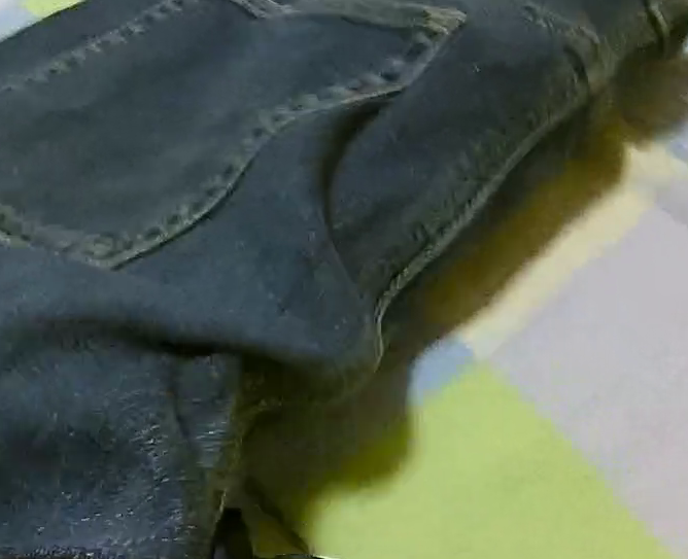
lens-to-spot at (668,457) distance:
210 mm
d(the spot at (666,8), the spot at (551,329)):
118 mm
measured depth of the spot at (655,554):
192 mm
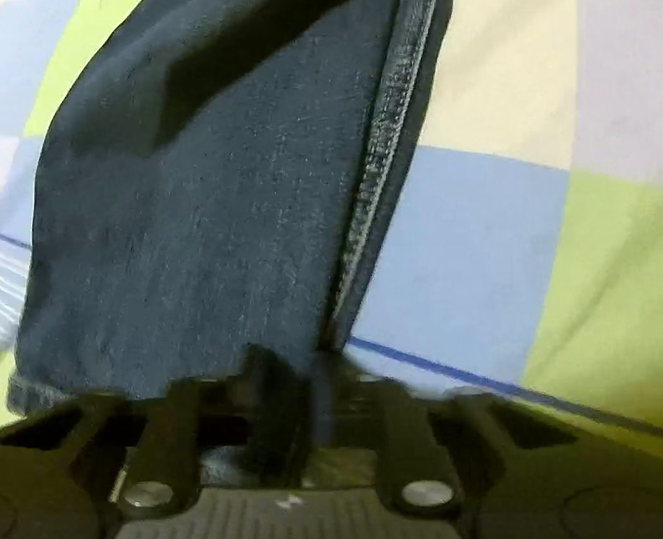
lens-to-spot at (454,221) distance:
155 mm
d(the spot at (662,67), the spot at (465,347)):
126 mm
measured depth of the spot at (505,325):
143 mm
